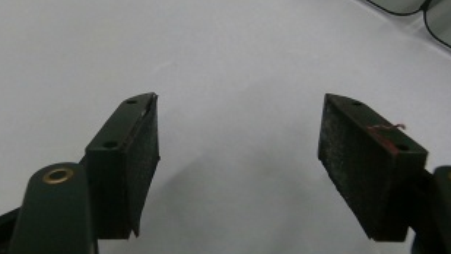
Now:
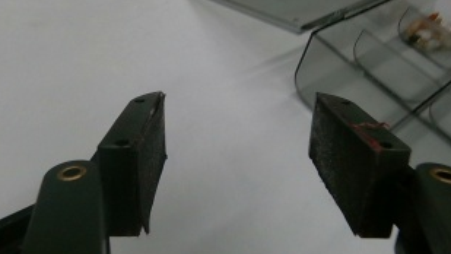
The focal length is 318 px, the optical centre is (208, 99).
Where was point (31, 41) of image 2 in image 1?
out of view
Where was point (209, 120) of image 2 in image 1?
[240, 11]
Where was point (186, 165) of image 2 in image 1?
[221, 50]
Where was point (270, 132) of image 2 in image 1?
[306, 15]
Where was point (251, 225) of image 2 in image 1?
[297, 95]
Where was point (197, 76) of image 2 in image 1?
out of view
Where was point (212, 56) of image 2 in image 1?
out of view
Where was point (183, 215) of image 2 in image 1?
[223, 92]
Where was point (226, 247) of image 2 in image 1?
[274, 116]
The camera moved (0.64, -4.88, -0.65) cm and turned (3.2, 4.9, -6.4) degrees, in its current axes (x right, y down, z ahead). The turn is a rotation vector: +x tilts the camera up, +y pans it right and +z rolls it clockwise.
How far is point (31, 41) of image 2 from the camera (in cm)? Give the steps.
Match in image 1: out of view, so can't triangulate
Depth: about 20.4 cm
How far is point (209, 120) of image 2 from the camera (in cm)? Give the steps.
Match in image 1: (240, 11)
Lens distortion: small
Without the rotation = (240, 11) rotated by (-3.2, -4.9, 6.4) degrees = (221, 33)
Disparity in y = 33 - 120 = -87 px
Pixels from centre = 33 - 99 = -66 px
Depth = (focal length * move down - pixels from centre * move ahead) / disparity = (318 * (-4.88) - (-66) * (-0.65)) / (-87) = (-1551.84 - 42.9) / (-87) = -1594.74 / (-87) = 18.3 cm
